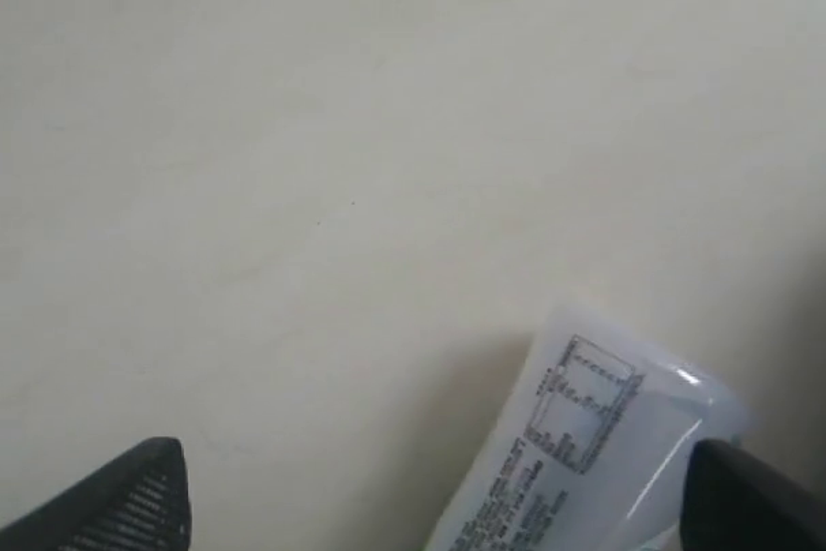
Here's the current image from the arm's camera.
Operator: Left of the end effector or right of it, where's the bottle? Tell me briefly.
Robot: Right, as far as I can tell.
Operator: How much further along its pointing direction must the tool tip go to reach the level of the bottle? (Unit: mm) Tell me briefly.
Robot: About 50 mm, forward only.
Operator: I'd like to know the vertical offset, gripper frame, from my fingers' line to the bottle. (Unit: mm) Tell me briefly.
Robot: Go 41 mm down.
